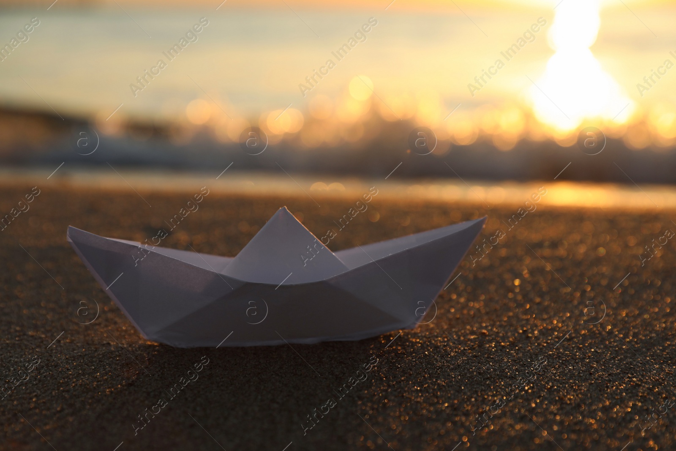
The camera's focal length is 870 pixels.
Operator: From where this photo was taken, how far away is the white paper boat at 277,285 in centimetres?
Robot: 40.3 centimetres
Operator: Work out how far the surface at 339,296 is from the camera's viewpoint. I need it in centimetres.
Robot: 41.2 centimetres
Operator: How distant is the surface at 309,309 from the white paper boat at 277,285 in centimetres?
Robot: 2.1 centimetres
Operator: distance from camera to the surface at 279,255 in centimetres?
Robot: 41.8 centimetres
